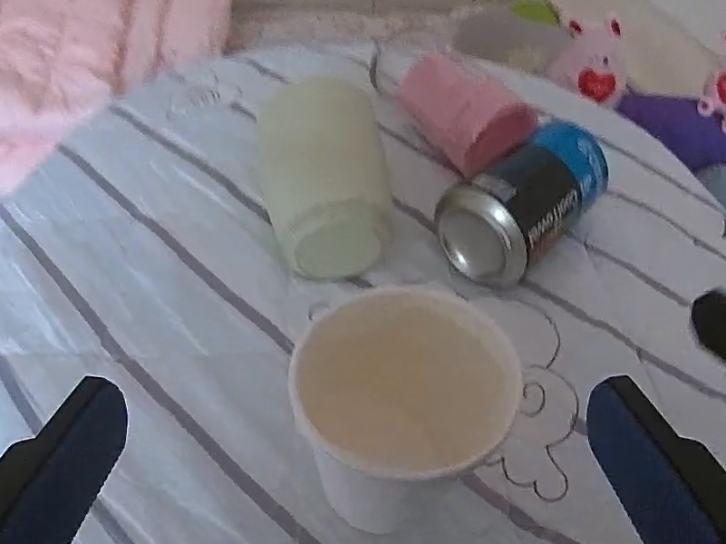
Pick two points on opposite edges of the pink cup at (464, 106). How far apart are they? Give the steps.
Real span ≈ 6.3 cm
Opposite edges: (429, 142), (493, 78)
Span in pixels = sqrt((493 - 429)^2 + (142 - 78)^2) = 91 px
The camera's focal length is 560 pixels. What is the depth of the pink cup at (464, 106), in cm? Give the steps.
Distance = focal length * real span / span in pixels = 560 * 6.3 / 91 = 38.8 cm
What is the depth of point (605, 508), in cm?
21.4
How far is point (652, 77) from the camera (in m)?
1.086
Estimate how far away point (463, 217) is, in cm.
29.8
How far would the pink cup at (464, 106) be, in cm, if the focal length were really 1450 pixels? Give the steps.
Distance = focal length * real span / span in pixels = 1450 * 6.3 / 91 = 100.4 cm
